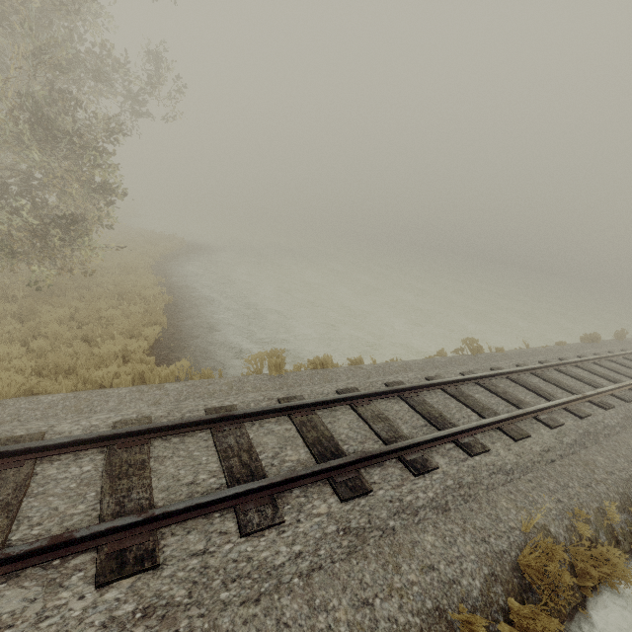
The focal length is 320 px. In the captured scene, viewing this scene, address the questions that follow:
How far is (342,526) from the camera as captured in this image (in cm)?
407

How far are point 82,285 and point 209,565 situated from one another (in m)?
12.2

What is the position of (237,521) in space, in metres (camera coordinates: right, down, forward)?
(-0.96, 2.51, 3.85)

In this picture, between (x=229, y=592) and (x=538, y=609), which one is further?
(x=538, y=609)

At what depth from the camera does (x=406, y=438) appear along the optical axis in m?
5.83

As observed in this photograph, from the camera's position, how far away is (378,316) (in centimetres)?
1725

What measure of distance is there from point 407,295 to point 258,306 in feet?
44.7

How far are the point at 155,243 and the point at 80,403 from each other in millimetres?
19789

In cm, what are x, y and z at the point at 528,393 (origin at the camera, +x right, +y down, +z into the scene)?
(583, 212, 866)

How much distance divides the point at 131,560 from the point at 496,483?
541 cm

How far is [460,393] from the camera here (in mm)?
7863

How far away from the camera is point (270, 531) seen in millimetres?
3820

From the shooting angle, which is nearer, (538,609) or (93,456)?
(538,609)

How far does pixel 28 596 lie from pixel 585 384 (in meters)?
13.1

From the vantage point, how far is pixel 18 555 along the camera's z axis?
9.81 feet

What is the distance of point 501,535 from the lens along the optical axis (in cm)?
446

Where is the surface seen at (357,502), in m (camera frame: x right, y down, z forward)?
(0.59, 2.61, 4.43)

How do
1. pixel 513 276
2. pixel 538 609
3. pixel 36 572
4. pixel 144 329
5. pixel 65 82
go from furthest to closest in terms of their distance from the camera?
pixel 513 276, pixel 65 82, pixel 144 329, pixel 538 609, pixel 36 572

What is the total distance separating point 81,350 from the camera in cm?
771

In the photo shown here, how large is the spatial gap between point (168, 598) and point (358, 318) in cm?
1384

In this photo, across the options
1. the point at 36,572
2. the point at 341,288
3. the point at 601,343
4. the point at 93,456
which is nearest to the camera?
the point at 36,572

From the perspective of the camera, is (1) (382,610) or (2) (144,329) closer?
(1) (382,610)

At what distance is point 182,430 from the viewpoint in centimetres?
507
